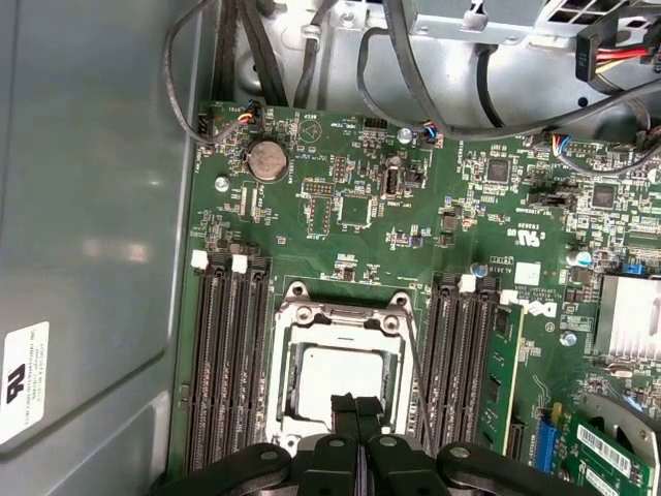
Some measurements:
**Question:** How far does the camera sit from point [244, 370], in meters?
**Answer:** 0.22m

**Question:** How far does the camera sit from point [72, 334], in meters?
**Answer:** 0.13m

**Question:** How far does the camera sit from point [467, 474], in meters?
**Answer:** 0.10m

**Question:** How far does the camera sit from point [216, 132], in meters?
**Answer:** 0.22m

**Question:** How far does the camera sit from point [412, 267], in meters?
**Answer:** 0.22m

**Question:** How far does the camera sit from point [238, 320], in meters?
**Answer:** 0.22m

